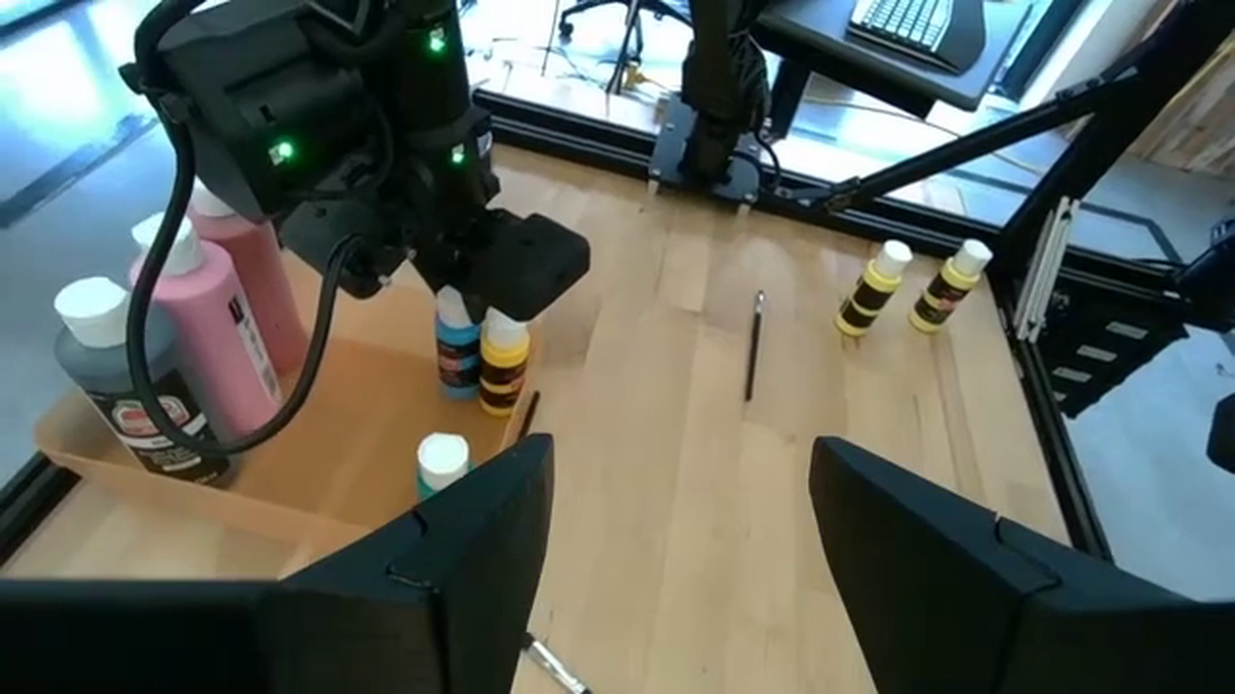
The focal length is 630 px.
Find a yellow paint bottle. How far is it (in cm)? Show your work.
Pixel: (884, 268)
Edges: (845, 332), (904, 244)
Size in pixels = √((904 - 845)² + (332 - 244)²) = 106 px
Physical size ≈ 9.9 cm
Depth = focal length · physical size / size in pixels = 630 · 9.9 / 106 = 58.8 cm
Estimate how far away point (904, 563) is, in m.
0.08
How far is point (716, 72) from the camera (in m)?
0.60
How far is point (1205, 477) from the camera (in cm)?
176.7
